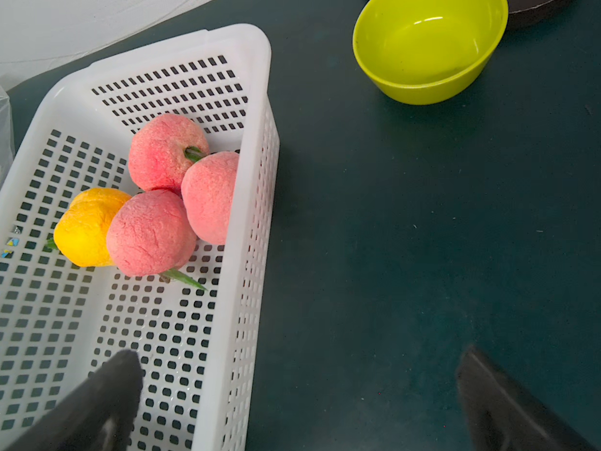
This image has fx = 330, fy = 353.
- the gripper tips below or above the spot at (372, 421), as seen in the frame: Above
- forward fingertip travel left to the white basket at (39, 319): 15.9 centimeters
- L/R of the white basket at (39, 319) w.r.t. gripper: Left
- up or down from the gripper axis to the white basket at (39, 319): Down
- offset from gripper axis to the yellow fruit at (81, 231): Left by 18.9 centimeters, down by 7.7 centimeters
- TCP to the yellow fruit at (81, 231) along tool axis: 18.0 centimeters
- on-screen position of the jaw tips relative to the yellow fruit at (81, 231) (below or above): Below
